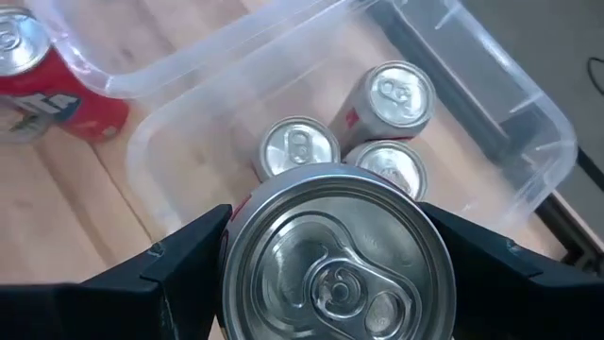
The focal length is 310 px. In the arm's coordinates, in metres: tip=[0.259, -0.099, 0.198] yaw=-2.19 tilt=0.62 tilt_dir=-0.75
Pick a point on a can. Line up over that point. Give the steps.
Can: pixel (336, 268)
Spot straight below the gripper: (328, 221)
Error right in the image ≈ -0.002 m
Error up in the image ≈ -0.015 m
Image right, in the arm's axes = (cos(yaw), sin(yaw)) = (cos(-2.19), sin(-2.19)) = (-0.580, -0.814)
Image up, in the arm's axes = (-sin(yaw), cos(yaw)) = (0.814, -0.580)
Move = error right * image right + error up * image up = -0.002 * (-0.580, -0.814) + (-0.015) * (0.814, -0.580) = (-0.011, 0.010) m
New position = tip + move = (0.259, -0.099) + (-0.011, 0.010) = (0.248, -0.089) m
Distance to move = sqrt((-0.011)^2 + 0.010^2) = 0.015 m
Lined up already (within 0.02 m)? 0.015 < 0.02, so yes
